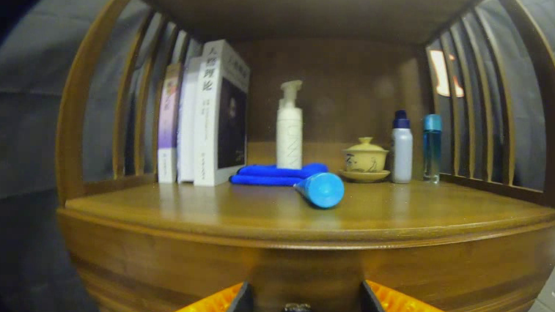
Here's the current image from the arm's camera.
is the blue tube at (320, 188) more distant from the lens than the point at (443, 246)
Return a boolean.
True
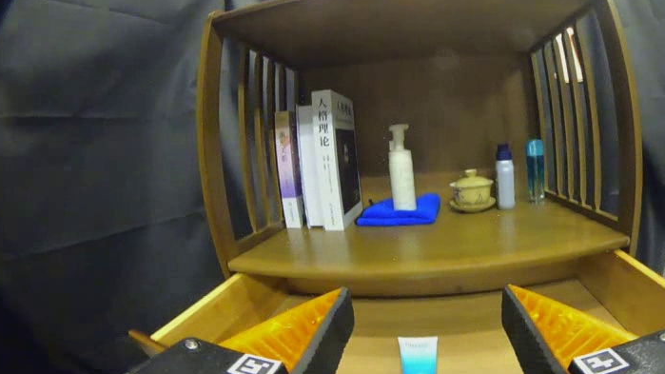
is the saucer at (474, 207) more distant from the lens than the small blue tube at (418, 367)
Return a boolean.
True
